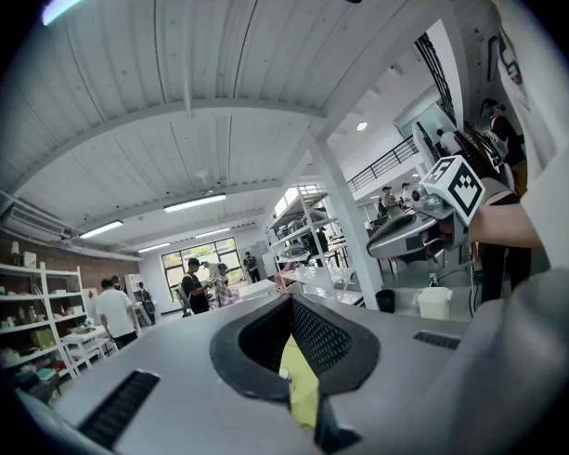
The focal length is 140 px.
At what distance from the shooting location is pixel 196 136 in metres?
1.44

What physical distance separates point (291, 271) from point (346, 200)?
228.6 cm

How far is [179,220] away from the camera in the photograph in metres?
3.49

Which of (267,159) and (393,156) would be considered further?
(393,156)

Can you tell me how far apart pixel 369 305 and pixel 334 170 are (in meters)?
1.96

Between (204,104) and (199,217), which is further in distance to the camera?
(199,217)

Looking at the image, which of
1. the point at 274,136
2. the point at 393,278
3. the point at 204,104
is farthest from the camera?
the point at 274,136

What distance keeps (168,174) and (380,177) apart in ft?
27.55

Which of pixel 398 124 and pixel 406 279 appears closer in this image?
pixel 406 279

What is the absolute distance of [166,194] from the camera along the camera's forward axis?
224.8 centimetres

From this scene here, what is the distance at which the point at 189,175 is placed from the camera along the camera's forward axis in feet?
6.81

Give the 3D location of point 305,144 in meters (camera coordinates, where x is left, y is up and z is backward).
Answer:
(-0.348, 1.384, -2.101)

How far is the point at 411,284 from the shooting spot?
1.27 meters

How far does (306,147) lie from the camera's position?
7.034 ft

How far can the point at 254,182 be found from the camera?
310.6 centimetres

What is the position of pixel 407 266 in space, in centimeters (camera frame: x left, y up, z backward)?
(-196.3, -63.5, -177.1)

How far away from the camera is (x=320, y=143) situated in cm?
192.2

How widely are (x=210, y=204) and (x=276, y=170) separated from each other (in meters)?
1.90

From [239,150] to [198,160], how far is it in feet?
2.17

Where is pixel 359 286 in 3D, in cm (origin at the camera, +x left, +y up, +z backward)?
(-122.9, -98.0, -203.8)

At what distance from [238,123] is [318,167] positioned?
1289 millimetres

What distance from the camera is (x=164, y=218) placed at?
3.03m

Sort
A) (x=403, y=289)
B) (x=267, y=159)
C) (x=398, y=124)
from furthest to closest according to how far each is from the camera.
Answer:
(x=398, y=124)
(x=267, y=159)
(x=403, y=289)
